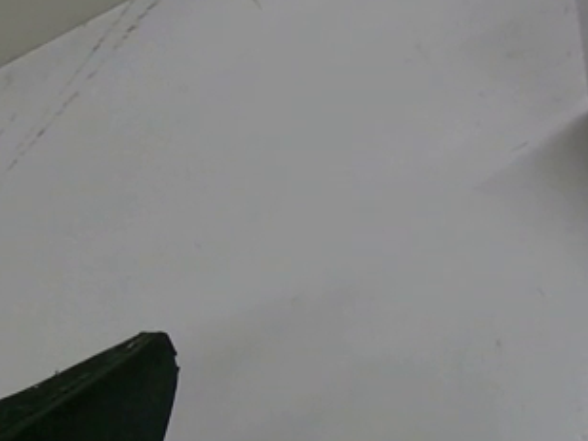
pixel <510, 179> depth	39 cm
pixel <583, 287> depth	35 cm
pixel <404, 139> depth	43 cm
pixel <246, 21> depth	53 cm
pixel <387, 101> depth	45 cm
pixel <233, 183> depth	47 cm
